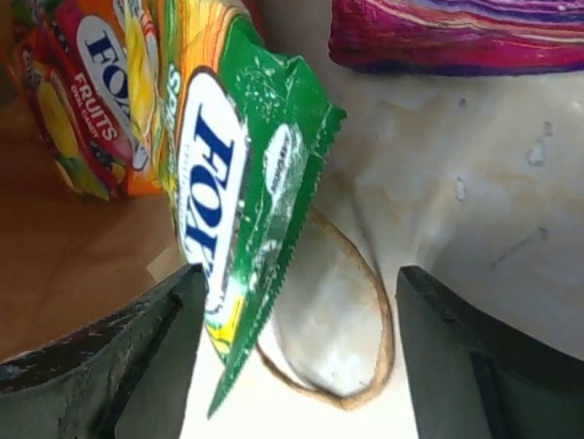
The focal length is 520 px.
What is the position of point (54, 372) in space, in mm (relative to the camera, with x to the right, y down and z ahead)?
(-34, 22, 77)

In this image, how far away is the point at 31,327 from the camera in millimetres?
282

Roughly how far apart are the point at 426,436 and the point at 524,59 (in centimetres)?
8.5

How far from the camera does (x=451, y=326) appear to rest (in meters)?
0.10

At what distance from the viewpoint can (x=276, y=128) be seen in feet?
0.41

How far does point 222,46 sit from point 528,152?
8.1 centimetres

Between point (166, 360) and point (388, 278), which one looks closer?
point (166, 360)

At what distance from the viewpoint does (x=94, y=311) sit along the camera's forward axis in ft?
0.94

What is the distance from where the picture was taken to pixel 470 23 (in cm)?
10.9

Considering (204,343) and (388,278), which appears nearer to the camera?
(388,278)

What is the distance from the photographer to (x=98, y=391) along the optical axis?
7.6cm

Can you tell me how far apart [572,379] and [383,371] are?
10.6cm

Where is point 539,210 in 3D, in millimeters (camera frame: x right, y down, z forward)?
(58, -2, 120)

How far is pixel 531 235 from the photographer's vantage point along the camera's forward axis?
0.403ft

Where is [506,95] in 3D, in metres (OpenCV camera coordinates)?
(0.052, -0.030, 0.125)

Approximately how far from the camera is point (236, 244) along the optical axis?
15.8 centimetres

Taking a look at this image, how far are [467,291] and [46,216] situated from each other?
0.31 meters

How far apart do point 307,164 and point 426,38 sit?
43 mm

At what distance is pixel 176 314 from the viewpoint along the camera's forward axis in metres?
0.12

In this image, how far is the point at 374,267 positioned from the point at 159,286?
0.07 m

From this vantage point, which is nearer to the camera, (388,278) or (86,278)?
(388,278)

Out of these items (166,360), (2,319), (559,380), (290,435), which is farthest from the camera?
(2,319)

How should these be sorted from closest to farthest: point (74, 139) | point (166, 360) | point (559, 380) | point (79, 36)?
point (559, 380) < point (166, 360) < point (79, 36) < point (74, 139)
